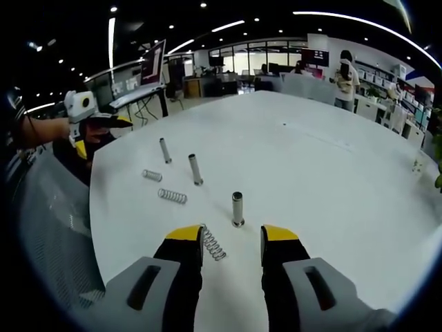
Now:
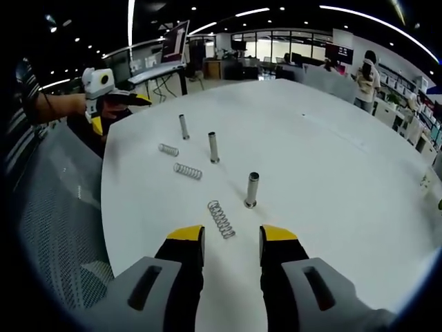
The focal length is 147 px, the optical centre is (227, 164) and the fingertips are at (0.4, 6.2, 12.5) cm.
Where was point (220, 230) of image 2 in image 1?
[211, 253]
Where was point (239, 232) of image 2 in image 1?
[231, 251]
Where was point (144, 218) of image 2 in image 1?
[134, 246]
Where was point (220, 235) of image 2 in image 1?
[211, 257]
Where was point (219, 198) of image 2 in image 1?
[206, 220]
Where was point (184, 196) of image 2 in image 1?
[170, 221]
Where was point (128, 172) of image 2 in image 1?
[114, 199]
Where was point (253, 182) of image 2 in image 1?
[237, 202]
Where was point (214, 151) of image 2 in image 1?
[196, 173]
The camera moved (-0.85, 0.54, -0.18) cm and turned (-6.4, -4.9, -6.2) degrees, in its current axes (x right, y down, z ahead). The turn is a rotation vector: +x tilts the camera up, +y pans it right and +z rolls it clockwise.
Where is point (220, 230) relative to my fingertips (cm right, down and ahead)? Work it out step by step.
Match in image 1: (211, 253)
Lens distortion: too large to triangulate
Depth ≈ 16.7 cm
Right of the camera ≈ -0.8 cm
Down from the camera ≈ 8.2 cm
Offset = (right, down, depth) - fingertips = (-0.8, 8.2, 16.7) - (0.4, 6.2, 12.5) = (-1.2, 2.0, 4.2) cm
Is that point where the fingertips would close? no
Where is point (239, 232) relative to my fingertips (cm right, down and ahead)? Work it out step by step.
Match in image 1: (231, 251)
Lens distortion: too large to triangulate
Depth ≈ 16.5 cm
Right of the camera ≈ 1.6 cm
Down from the camera ≈ 8.3 cm
Offset = (right, down, depth) - fingertips = (1.6, 8.3, 16.5) - (0.4, 6.2, 12.5) = (1.2, 2.1, 4.0) cm
Is that point where the fingertips would close? no
